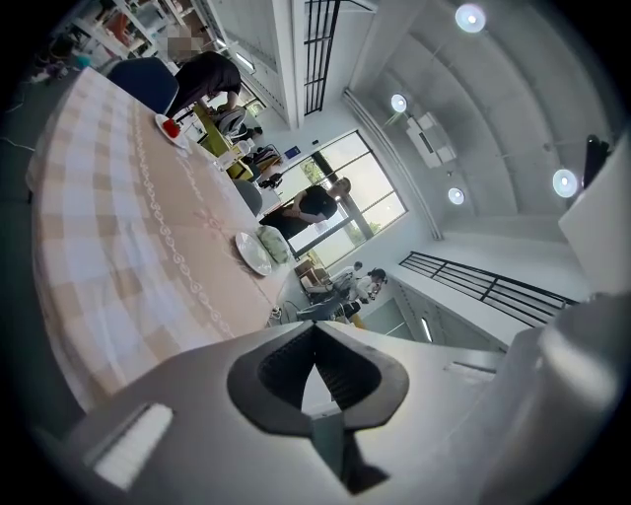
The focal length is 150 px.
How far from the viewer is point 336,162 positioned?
4437 millimetres

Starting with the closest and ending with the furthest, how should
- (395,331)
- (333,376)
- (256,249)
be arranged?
(333,376), (256,249), (395,331)

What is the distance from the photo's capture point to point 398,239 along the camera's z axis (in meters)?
4.78

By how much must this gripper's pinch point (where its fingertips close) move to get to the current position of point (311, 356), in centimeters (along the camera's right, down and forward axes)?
(-1.1, 2.5, -1.3)

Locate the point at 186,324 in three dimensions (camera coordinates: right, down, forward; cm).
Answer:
(-14.9, 8.6, 13.1)

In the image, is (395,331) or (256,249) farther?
(395,331)

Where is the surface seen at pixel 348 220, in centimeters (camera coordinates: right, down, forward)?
(108.9, -98.8, 475.6)

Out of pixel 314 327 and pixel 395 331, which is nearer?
pixel 314 327

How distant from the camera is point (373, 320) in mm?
4635

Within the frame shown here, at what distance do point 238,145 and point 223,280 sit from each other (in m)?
0.58

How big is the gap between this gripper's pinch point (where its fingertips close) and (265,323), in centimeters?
21.9

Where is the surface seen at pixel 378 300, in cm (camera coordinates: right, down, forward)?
(210.1, 166.7, 463.0)

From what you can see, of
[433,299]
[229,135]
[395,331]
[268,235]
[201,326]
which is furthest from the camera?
[395,331]

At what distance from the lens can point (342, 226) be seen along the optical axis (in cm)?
477.9

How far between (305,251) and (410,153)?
15.546 feet

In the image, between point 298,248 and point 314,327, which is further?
point 298,248

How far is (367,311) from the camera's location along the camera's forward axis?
4.64m

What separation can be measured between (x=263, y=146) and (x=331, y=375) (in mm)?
5202

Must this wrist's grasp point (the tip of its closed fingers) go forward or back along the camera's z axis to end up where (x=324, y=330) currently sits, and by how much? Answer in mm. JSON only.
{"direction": "back", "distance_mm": 20}

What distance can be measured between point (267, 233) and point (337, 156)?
5.00 metres

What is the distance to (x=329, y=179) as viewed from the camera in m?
4.52

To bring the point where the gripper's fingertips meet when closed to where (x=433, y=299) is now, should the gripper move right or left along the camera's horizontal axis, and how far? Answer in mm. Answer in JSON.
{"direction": "right", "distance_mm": 2846}

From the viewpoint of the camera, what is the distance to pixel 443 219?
4227 mm

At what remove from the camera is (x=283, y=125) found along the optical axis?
12.571ft

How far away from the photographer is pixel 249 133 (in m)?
3.11

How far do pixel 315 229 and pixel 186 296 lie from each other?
4733mm

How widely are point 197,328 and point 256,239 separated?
16.30 inches
